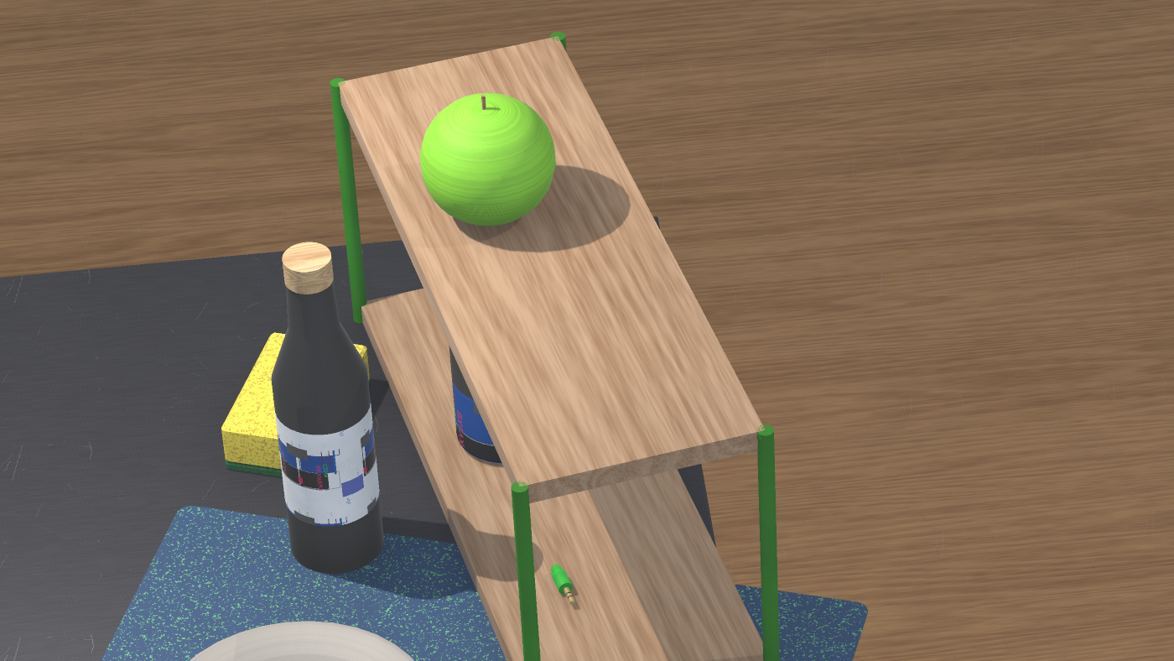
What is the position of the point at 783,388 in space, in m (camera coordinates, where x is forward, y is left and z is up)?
(4.373, -0.195, -0.058)

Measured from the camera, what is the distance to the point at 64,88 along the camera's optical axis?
190.24 inches

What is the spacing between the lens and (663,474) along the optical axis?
9.337 ft

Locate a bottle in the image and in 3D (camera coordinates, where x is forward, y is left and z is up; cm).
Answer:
(324, 424), at (273.0, 16.2, -5.8)

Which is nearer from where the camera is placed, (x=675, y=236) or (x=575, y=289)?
(x=575, y=289)

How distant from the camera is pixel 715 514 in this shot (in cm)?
423.0

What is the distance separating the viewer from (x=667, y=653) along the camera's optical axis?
271.3cm

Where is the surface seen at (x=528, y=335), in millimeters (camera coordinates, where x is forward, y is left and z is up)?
(2671, 35, -3)

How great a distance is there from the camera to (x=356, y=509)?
2.780 m

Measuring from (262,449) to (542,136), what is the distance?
0.306m

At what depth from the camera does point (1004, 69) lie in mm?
4780

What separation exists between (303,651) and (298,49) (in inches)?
86.77

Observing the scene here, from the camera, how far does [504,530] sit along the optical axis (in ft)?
9.219

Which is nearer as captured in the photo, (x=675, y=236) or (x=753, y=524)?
(x=753, y=524)

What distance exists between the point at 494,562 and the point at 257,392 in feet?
0.721

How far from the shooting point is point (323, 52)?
4863 millimetres

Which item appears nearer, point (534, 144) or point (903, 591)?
point (534, 144)

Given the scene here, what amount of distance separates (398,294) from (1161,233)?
1.698 m
